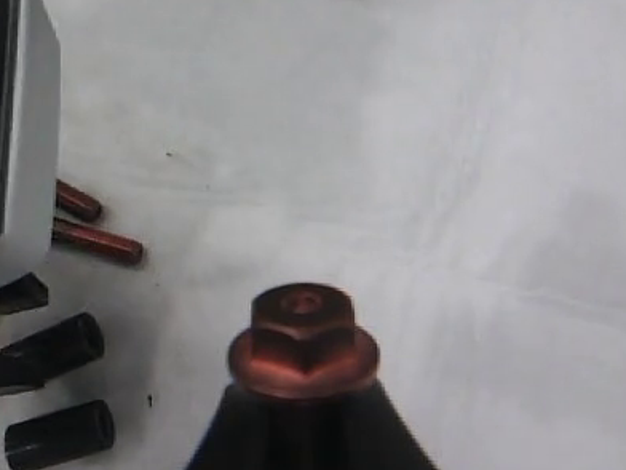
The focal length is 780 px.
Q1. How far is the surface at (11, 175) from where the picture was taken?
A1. 15.8 centimeters

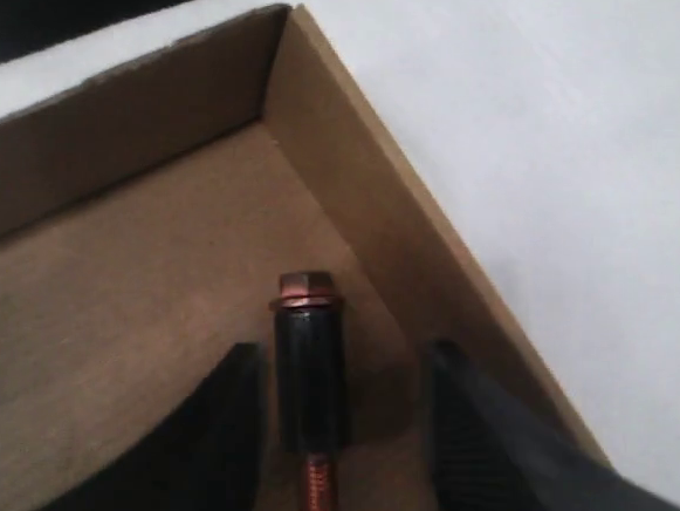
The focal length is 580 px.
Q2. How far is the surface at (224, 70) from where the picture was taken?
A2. 15.0 centimeters

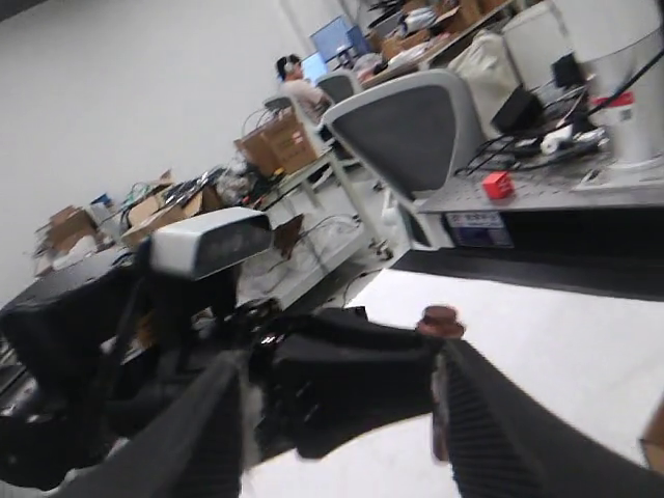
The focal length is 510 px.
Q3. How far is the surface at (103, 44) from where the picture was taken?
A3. 369.5 centimeters

